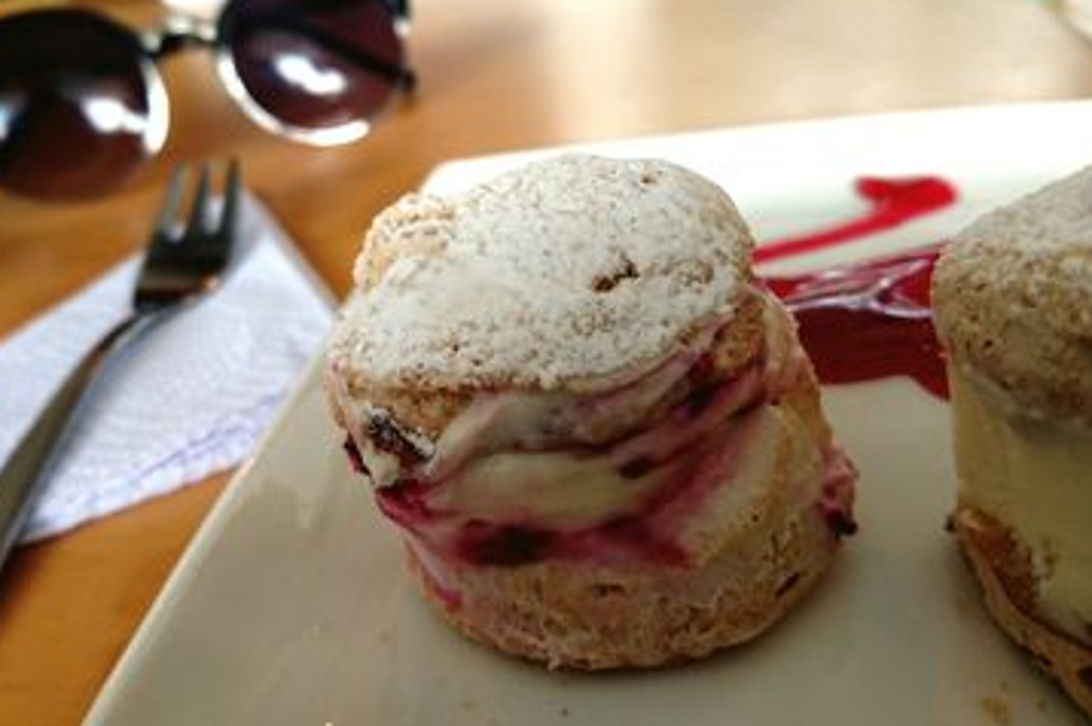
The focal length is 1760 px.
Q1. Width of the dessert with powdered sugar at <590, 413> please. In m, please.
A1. 0.062

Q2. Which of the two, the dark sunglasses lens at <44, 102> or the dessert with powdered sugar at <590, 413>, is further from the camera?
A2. dark sunglasses lens

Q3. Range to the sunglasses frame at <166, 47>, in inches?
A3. 18.1

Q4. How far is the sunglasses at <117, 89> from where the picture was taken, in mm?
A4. 453

